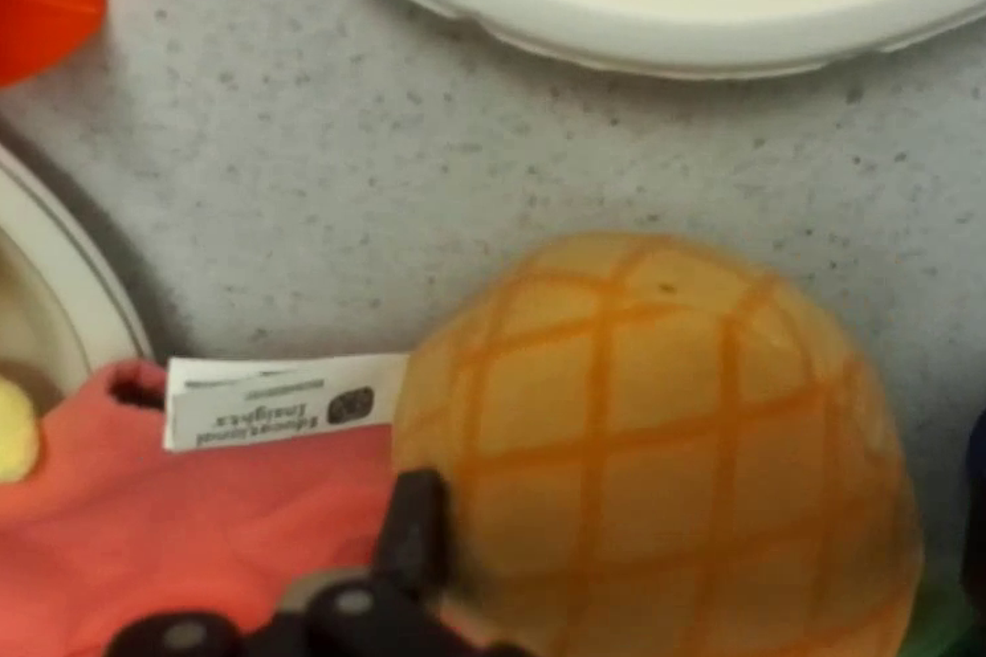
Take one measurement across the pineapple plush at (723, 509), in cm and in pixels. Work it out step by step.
Actual size ≈ 9.3 cm
Edges: (434, 331), (908, 624)
Size in pixels = √((908 - 434)² + (624 - 331)²) = 557 px
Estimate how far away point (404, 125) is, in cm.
17.8
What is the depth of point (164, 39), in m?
0.170
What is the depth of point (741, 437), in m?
0.143
